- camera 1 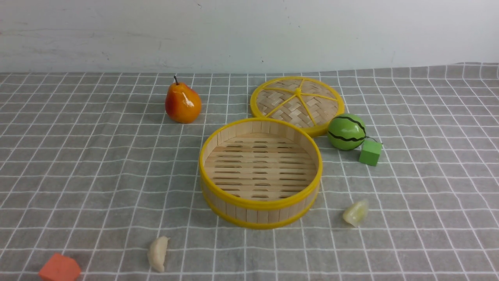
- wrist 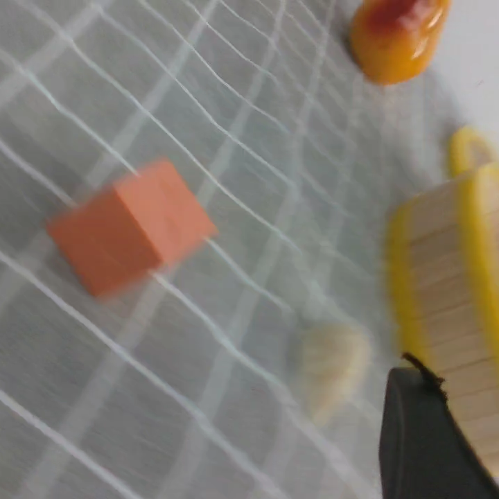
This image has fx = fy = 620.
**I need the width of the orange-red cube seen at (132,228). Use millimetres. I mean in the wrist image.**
31 mm.

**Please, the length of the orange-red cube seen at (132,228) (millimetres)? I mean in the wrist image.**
49 mm.

